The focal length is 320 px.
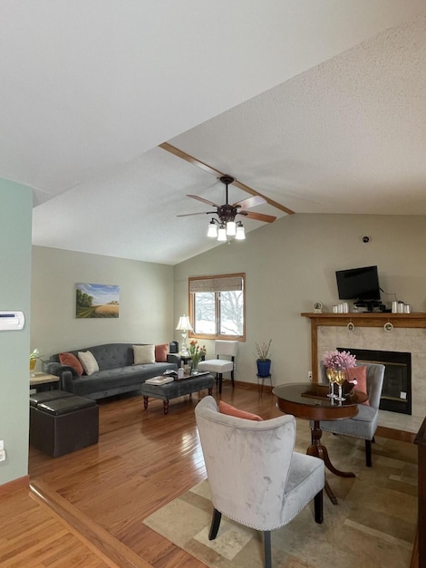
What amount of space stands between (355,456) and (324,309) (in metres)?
2.65

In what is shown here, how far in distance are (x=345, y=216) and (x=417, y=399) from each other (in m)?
2.98

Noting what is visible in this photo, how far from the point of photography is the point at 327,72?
196 cm

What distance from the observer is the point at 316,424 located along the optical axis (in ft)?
8.48

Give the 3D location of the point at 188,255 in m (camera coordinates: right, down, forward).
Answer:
(-0.52, -0.60, 7.32)

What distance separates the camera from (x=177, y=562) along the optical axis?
181 centimetres

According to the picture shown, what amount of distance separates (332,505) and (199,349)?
184 inches

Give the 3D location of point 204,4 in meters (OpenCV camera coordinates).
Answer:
(-0.02, -1.06, 1.30)

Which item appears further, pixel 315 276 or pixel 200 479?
pixel 315 276

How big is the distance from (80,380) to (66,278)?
74.8 inches

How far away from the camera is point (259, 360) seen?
5791mm

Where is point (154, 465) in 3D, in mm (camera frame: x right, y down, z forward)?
(-546, 1740, 3028)

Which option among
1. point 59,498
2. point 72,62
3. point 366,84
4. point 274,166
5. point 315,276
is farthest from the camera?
point 315,276

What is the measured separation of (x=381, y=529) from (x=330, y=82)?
2.92 meters

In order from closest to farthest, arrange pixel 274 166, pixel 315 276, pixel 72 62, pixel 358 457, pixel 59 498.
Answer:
pixel 72 62 → pixel 59 498 → pixel 358 457 → pixel 274 166 → pixel 315 276

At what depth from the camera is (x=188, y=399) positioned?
541 centimetres

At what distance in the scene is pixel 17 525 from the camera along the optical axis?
2204 mm

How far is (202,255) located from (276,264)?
1.94 metres

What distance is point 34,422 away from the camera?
11.3 feet

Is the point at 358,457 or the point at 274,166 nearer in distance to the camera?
the point at 358,457

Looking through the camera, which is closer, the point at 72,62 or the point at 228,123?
the point at 72,62

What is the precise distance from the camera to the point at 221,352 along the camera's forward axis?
6.44 m

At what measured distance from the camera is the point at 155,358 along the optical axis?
258 inches
